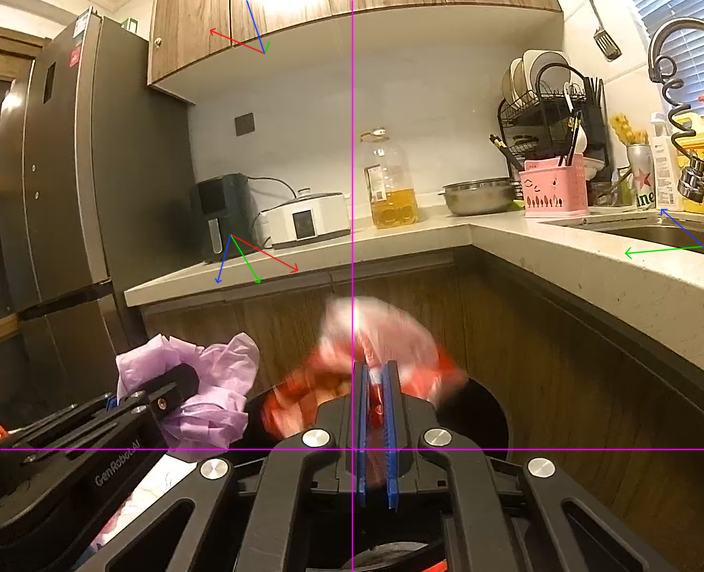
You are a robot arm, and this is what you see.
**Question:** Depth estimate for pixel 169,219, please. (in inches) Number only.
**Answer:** 44.0

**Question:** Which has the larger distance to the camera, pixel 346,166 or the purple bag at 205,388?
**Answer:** pixel 346,166

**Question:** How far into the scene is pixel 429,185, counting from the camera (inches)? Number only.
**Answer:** 48.7

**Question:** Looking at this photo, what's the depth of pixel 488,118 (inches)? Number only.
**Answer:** 45.2

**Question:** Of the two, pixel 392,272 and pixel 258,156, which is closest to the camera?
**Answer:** pixel 392,272

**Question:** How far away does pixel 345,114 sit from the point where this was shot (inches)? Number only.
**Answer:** 47.7

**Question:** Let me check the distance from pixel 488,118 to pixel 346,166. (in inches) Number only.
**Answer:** 24.3

